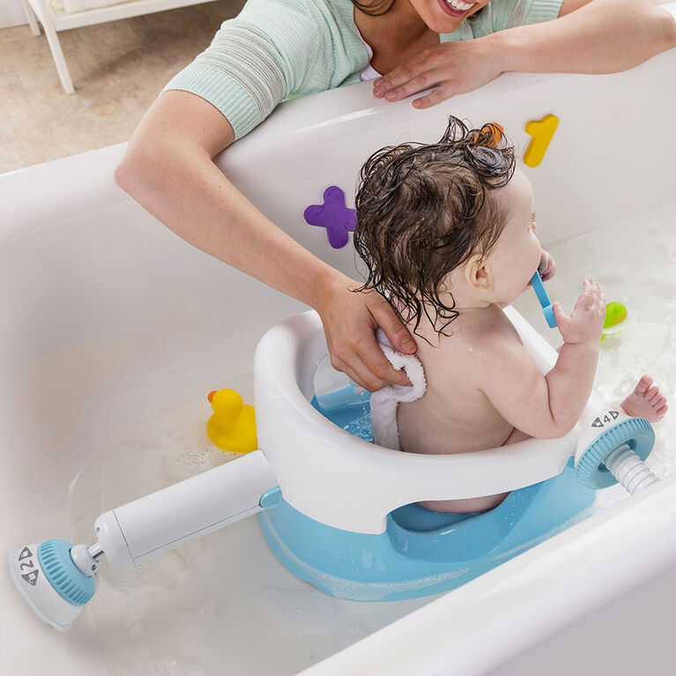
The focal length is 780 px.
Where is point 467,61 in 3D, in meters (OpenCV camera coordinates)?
(0.19, -0.41, 1.16)

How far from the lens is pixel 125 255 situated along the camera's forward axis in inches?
44.1

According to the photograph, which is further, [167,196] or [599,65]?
[599,65]

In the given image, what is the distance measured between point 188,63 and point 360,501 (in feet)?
6.07

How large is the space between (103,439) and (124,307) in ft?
0.69

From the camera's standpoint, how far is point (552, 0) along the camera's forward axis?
1.29 metres

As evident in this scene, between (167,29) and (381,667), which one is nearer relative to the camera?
(381,667)

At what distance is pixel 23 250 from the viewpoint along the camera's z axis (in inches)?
40.3

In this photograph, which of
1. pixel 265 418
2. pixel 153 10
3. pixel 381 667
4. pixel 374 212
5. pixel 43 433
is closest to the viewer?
pixel 381 667

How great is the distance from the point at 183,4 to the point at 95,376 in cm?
146

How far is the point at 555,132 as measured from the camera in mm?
1305

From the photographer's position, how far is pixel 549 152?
1.33 meters

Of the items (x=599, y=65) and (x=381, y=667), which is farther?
(x=599, y=65)

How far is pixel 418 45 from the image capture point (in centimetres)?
124

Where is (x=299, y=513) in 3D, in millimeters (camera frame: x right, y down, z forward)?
(-49, 223, 992)

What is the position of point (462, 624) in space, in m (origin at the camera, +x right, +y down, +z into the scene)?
(0.10, 0.23, 0.62)

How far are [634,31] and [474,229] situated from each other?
722 mm

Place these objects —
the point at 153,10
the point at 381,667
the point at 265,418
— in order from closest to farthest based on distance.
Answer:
1. the point at 381,667
2. the point at 265,418
3. the point at 153,10

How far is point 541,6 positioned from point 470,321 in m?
0.72

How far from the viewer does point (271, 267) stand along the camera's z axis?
1009mm

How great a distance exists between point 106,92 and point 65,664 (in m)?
1.90

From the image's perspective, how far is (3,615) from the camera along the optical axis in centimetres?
72

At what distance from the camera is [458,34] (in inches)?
49.3
